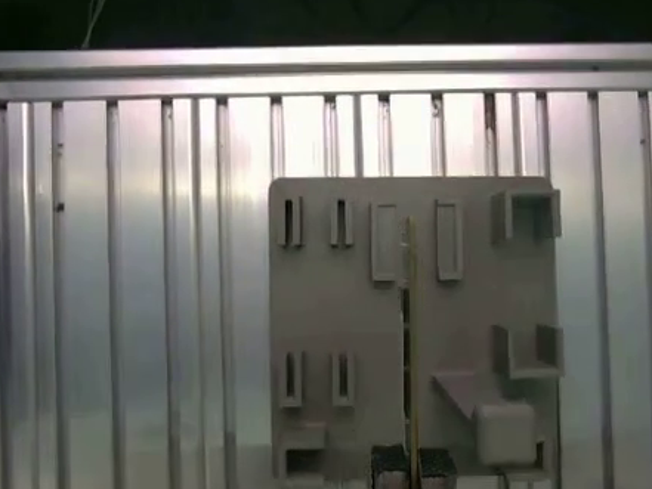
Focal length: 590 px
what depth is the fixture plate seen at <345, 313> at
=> 41.9 cm, roughly.
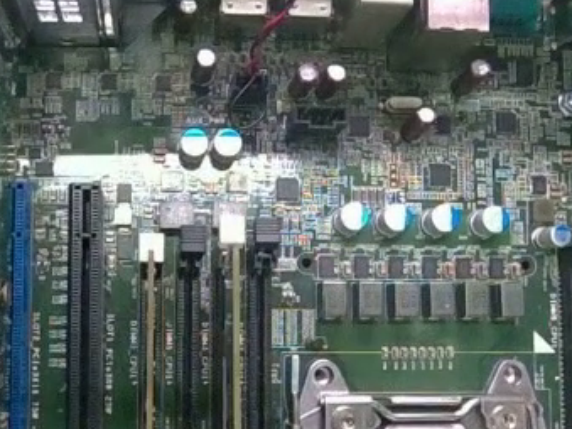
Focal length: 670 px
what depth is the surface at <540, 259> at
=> 21.1 cm, roughly.
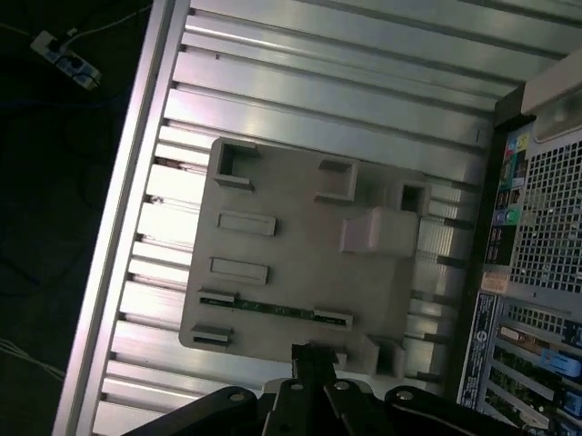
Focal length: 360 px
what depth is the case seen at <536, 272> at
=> 27.5 cm, roughly.
